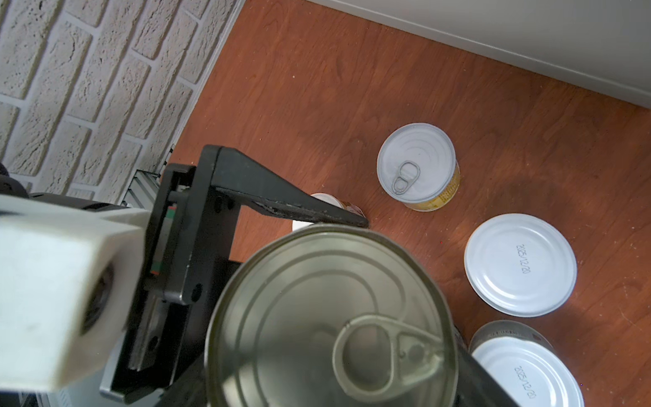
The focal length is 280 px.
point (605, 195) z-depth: 24.5 cm
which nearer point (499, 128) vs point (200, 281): point (200, 281)
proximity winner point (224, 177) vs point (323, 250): point (323, 250)
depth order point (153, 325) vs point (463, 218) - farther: point (463, 218)
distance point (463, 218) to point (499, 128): 9.7 cm
